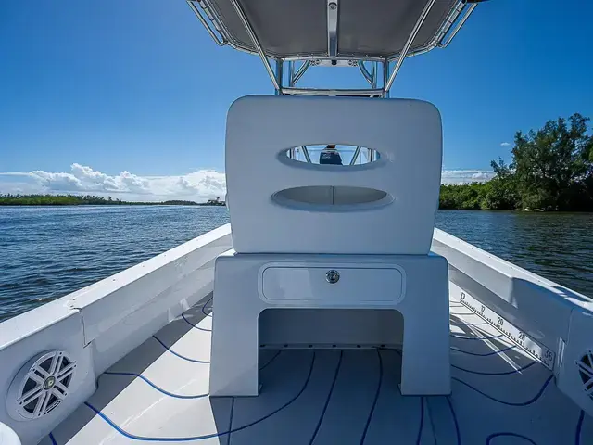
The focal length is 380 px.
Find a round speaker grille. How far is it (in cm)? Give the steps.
Pixel: (41, 385)
Opposite edges: (11, 416), (68, 355)
Span in pixels = sqrt((68 - 11)^2 + (416 - 355)^2) = 83 px
Actual span ≈ 24.1 cm
Distance from the camera = focal length * actual span / span in pixels = 380 * 24.1 / 83 = 110.3 cm
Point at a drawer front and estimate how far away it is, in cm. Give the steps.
Pixel: (333, 284)
Opposite edges: (260, 284), (403, 284)
Span in pixels = 403 - 260 = 143 px
Actual span ≈ 47.8 cm
Distance from the camera = focal length * actual span / span in pixels = 380 * 47.8 / 143 = 127.0 cm
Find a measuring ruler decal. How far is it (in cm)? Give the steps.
Pixel: (510, 331)
Opposite edges: (460, 294), (553, 362)
Span in pixels = sqrt((553 - 460)^2 + (362 - 294)^2) = 115 px
Actual span ≈ 52.7 cm
Distance from the camera = focal length * actual span / span in pixels = 380 * 52.7 / 115 = 174.1 cm
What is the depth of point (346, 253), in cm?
130.9
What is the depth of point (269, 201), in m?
1.265
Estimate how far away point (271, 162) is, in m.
1.230
